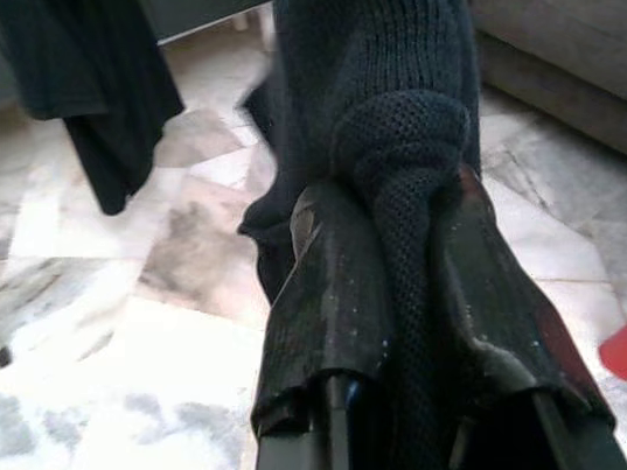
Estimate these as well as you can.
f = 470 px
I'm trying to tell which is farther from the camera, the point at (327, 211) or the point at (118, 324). point at (118, 324)
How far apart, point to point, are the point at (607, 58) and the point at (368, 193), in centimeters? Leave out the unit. 104.6
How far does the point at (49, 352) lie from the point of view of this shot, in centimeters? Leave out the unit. 92.2
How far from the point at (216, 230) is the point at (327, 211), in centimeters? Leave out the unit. 104.4
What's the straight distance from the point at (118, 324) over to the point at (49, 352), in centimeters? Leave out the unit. 13.6
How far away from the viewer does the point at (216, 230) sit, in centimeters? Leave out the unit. 108.9
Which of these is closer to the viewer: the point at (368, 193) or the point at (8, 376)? point at (368, 193)
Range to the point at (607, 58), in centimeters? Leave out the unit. 89.5
